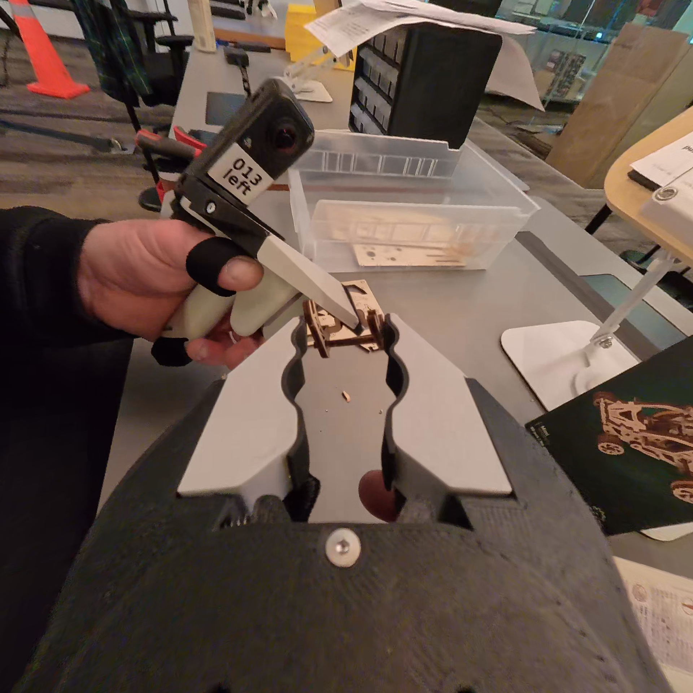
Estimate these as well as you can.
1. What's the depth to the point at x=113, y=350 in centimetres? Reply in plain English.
The camera is separated from the point at x=113, y=350 by 28.2cm.
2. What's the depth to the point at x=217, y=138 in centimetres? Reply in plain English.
The camera is separated from the point at x=217, y=138 by 20.2cm.
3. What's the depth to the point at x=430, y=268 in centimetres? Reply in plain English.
The camera is separated from the point at x=430, y=268 by 42.4cm.
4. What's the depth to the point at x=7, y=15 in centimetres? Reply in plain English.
The camera is separated from the point at x=7, y=15 by 229.4cm.
